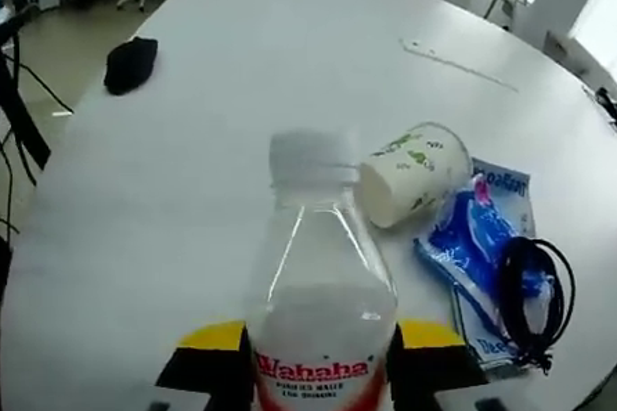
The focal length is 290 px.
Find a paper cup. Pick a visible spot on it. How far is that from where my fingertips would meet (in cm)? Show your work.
Where the fingertips would meet: at (316, 306), depth ≈ 12.4 cm
Paper cup: at (422, 165), depth ≈ 19.9 cm
Ahead = object depth − fingertip depth = 19.9 − 12.4 = 7.5 cm
Right of the fingertips ≈ 7.4 cm
Down from the fingertips ≈ -7.1 cm
Total distance = √(ahead² + right² + down²) = √(7.5² + 7.4² + (-7.1)²) = 12.7 cm
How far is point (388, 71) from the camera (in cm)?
38.2
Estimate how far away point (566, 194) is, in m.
0.342
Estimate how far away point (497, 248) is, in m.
0.222
